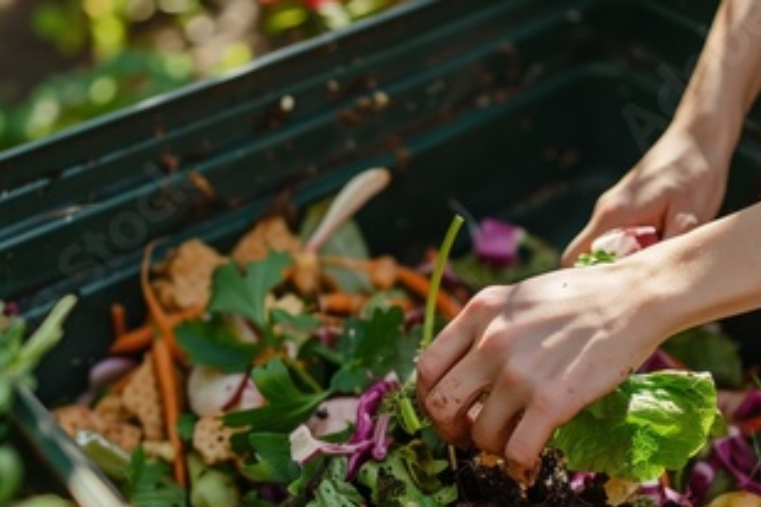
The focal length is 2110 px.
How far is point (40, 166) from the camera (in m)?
1.301
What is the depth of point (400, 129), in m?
1.487
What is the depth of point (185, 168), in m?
1.383
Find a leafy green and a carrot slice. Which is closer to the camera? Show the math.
Leafy green: pixel (641, 427), depth ≈ 109.9 cm
Carrot slice: pixel (171, 404), depth ≈ 133.7 cm
Compare the depths: 109.9 < 133.7
Closer: leafy green
